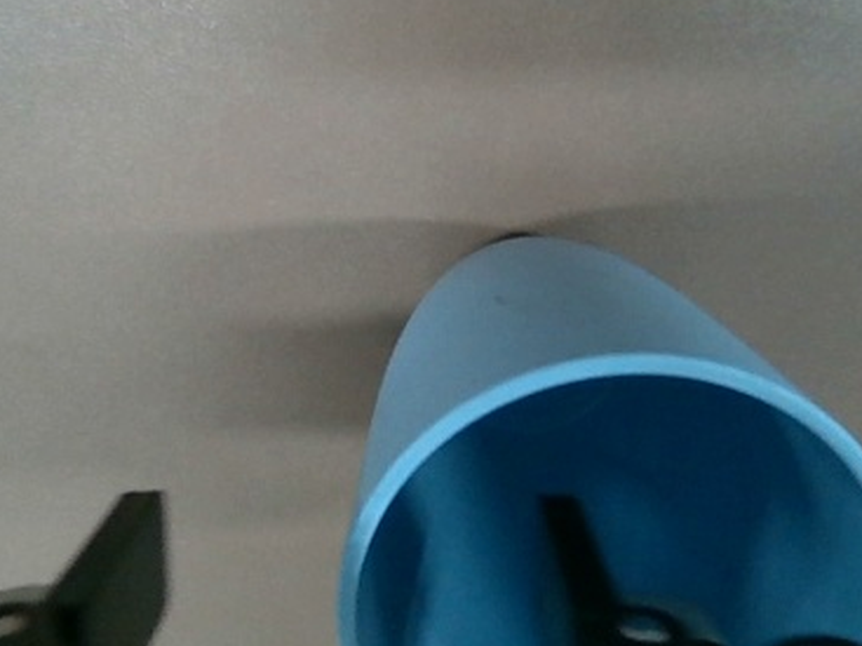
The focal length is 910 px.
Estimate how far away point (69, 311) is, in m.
0.215
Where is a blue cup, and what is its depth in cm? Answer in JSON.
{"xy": [550, 369], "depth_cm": 10.9}
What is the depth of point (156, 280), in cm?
21.3
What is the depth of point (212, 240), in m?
0.211
